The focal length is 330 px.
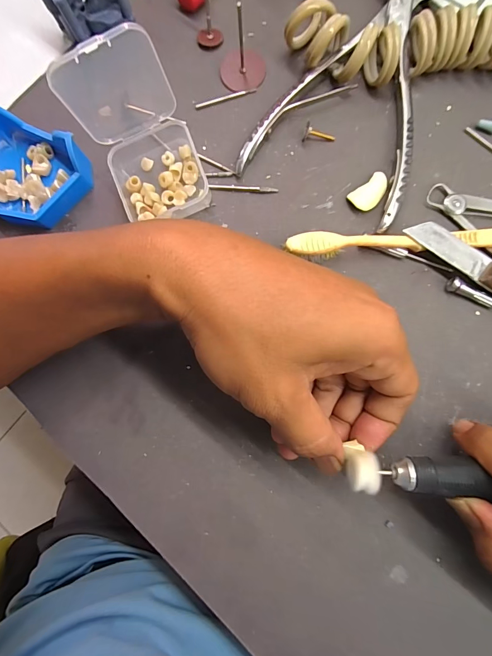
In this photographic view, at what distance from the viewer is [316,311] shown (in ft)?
0.44

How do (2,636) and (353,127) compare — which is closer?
(353,127)

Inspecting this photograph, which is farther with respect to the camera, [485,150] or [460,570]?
[485,150]

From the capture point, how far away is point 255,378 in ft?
0.45

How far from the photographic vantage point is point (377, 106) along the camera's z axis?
225 millimetres

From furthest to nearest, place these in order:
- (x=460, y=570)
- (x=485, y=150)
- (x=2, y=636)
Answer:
(x=2, y=636)
(x=485, y=150)
(x=460, y=570)

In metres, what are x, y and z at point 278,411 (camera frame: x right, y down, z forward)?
(0.014, 0.036, 0.143)

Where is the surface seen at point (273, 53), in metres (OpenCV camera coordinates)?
(0.020, -0.195, 0.238)

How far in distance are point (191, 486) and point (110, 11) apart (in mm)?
336

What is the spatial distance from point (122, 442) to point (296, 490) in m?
0.11

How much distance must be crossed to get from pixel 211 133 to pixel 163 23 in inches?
3.78

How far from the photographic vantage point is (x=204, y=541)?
0.669ft

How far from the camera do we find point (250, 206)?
224 millimetres

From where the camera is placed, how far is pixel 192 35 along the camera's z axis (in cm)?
24.4

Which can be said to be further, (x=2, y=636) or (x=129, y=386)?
(x=2, y=636)

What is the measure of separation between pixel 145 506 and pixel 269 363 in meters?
0.14

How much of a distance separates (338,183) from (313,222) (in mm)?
30

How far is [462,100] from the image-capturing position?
0.22 meters

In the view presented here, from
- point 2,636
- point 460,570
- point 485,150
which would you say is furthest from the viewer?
point 2,636

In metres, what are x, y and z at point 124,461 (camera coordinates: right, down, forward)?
(-0.077, 0.085, 0.212)

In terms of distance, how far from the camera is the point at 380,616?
190 millimetres

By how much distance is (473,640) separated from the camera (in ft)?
0.61

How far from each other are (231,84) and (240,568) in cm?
31.8
